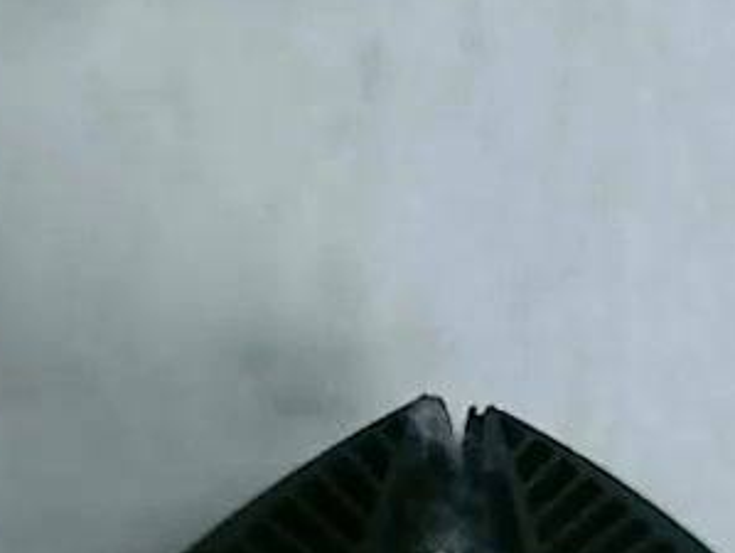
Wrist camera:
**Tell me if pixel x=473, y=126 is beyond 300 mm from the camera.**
no

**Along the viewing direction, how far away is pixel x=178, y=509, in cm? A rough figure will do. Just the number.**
14

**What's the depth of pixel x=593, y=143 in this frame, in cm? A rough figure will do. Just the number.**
15

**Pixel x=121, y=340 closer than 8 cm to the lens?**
no

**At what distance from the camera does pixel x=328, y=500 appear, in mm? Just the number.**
114

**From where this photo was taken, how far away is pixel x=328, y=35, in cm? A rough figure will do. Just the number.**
14

